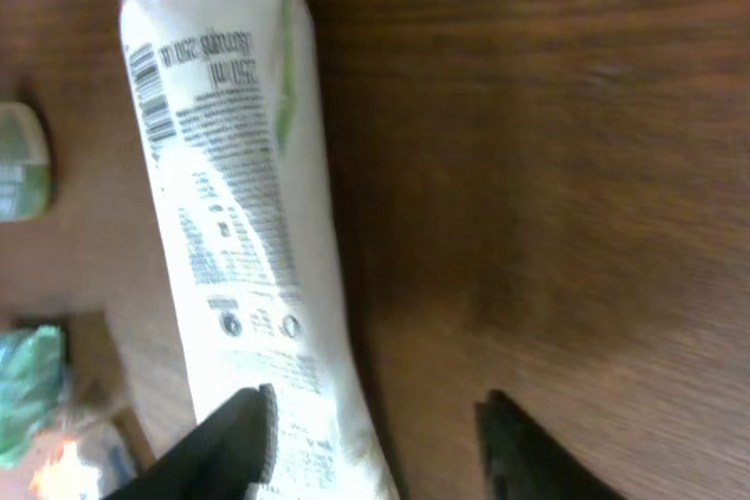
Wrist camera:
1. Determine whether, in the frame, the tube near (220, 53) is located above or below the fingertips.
above
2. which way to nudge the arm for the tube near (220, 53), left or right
left
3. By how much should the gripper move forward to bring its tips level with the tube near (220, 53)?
approximately 4.4 centimetres
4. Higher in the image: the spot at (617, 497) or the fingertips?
the fingertips
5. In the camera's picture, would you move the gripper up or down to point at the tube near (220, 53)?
up
